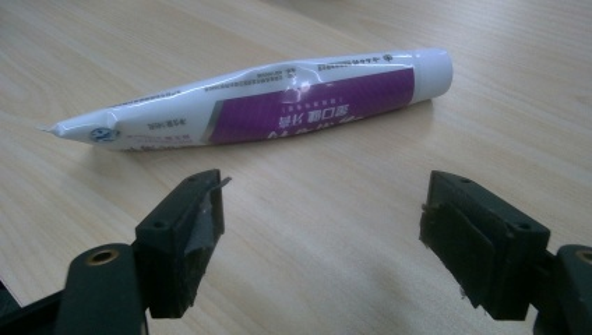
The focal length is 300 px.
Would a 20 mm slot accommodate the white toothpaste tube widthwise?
No.
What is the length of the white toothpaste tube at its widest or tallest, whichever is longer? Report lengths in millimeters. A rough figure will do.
189
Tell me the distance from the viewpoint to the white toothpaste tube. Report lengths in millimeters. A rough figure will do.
153
